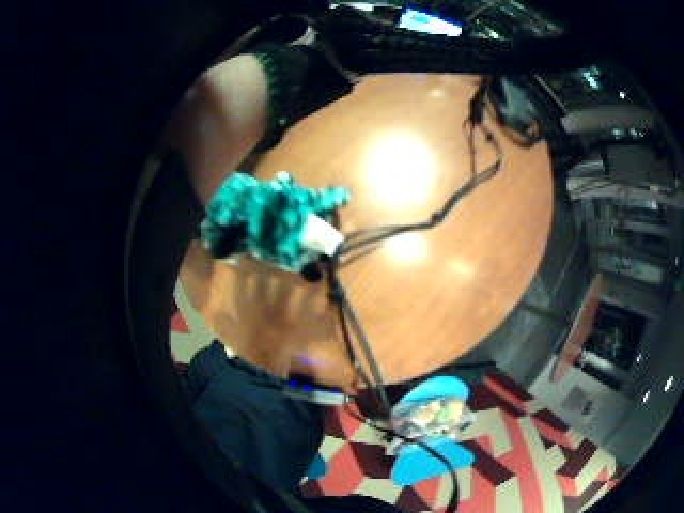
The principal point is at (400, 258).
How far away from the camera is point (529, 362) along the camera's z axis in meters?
1.952

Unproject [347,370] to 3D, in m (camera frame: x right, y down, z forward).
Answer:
(-0.075, 0.155, 0.202)

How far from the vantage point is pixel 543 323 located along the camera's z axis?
1975 millimetres

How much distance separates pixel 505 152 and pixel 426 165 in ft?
0.543

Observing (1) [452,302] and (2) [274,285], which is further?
(1) [452,302]

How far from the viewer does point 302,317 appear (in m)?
0.176

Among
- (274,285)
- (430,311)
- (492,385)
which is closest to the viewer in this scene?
(274,285)

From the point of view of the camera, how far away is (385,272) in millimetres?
202

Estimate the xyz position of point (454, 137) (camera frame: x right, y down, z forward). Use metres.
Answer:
(0.074, -0.169, 0.200)

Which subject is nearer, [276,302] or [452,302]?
[276,302]

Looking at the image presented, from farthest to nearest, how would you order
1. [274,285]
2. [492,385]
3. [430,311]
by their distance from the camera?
[492,385]
[430,311]
[274,285]

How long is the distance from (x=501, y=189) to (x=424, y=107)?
0.556 feet

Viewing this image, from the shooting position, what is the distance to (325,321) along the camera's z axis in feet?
0.607

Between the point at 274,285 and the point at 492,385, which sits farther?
the point at 492,385

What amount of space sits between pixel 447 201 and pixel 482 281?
129mm

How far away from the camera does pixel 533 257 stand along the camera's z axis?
281 mm

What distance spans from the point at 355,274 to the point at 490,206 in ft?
0.694

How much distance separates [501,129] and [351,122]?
25.4 centimetres

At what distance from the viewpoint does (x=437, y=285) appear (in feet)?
0.735

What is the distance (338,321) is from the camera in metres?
0.189

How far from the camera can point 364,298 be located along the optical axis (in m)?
0.198

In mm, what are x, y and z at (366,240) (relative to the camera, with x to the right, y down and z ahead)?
(-35, -18, 173)

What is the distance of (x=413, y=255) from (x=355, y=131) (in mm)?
166
